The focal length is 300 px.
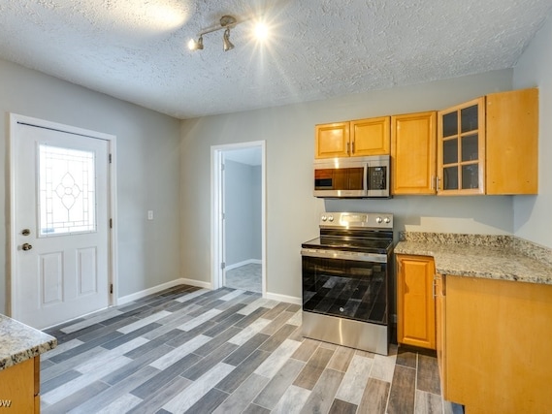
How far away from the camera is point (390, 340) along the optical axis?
276 centimetres

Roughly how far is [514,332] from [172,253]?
3.91 metres

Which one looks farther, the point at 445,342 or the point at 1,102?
the point at 1,102

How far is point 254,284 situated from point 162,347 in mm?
2139

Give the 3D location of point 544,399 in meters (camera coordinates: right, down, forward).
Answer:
(1.46, 1.05, 1.65)

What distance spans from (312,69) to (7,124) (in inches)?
109

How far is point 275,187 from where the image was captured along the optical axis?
3.81 meters

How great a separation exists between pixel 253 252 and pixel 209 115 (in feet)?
10.5

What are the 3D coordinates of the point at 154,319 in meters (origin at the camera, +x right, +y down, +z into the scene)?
(-1.30, 1.21, 3.15)

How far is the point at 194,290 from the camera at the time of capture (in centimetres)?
416

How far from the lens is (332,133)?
311 centimetres

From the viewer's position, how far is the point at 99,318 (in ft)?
10.3

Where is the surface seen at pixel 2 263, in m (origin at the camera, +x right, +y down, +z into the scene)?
(-2.41, 0.50, 2.54)

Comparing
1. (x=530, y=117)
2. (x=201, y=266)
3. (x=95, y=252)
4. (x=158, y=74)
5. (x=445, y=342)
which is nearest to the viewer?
(x=445, y=342)

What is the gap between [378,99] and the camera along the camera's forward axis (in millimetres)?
3260

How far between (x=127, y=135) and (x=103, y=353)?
248 cm

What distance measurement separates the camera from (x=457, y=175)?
2.56 m

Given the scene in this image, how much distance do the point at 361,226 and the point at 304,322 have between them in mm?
1156

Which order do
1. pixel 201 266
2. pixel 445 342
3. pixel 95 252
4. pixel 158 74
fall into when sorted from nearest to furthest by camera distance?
pixel 445 342
pixel 158 74
pixel 95 252
pixel 201 266

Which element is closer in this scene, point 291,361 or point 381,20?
point 381,20

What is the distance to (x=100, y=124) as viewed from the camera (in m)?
3.34

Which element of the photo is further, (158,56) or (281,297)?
(281,297)

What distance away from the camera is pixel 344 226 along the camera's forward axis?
3.28 metres
